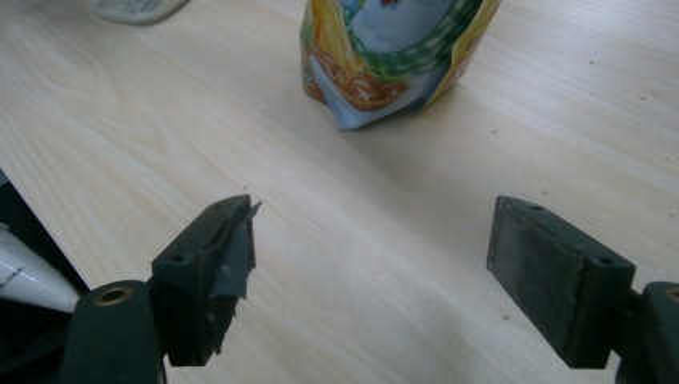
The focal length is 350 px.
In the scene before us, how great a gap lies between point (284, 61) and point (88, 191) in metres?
0.129

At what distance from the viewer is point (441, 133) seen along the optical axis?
17.7 centimetres

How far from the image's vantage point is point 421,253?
14.2cm

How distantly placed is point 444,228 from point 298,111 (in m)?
0.100

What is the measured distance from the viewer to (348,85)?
0.519ft

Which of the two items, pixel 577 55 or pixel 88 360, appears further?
pixel 577 55

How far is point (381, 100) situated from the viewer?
15.8 centimetres

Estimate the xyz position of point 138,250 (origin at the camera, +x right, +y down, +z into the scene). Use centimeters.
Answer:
(-8.7, 2.5, 15.0)

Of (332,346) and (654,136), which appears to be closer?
(332,346)

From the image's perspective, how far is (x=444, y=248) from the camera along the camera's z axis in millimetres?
143

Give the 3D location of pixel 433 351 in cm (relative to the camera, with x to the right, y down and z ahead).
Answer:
(3.3, 5.6, 12.2)

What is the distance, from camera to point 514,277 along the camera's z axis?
8.8 centimetres

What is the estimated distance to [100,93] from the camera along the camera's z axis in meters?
0.211

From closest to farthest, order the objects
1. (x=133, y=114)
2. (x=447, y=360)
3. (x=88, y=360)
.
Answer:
(x=88, y=360) < (x=447, y=360) < (x=133, y=114)

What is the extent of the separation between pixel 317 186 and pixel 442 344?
0.275 feet

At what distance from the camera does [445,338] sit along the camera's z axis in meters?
0.124

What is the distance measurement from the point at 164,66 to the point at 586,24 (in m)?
0.272
